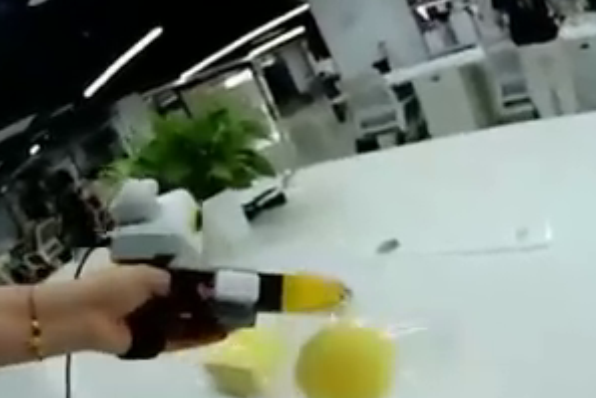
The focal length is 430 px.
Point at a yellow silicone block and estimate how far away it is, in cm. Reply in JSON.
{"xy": [241, 364], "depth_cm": 45.3}
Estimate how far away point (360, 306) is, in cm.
53.4
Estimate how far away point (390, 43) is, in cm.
513.0
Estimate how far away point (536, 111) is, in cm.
237.2
